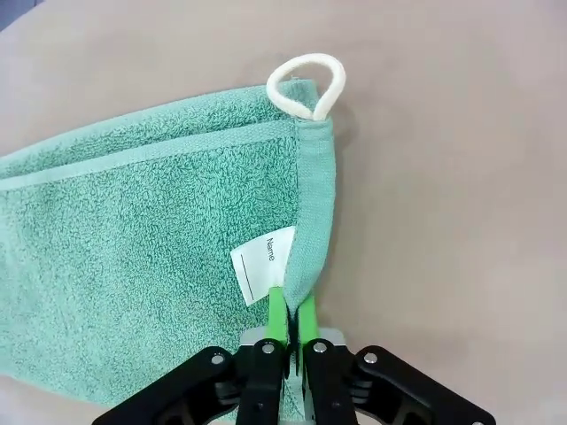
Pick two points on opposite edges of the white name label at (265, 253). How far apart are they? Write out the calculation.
Physical size ≈ 2.3 cm
Edge pixels: (259, 236), (277, 284)
Size in the image = sqrt((277 - 259)^2 + (284 - 236)^2) = 51 px
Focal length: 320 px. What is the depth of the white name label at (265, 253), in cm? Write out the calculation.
Distance = focal length * physical size / size in the image = 320 * 2.3 / 51 = 14.4 cm
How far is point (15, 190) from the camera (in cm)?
14.6
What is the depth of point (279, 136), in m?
0.132
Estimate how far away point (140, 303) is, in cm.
14.9
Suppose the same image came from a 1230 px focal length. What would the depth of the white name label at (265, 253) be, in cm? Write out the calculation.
Distance = focal length * physical size / size in the image = 1230 * 2.3 / 51 = 55.5 cm
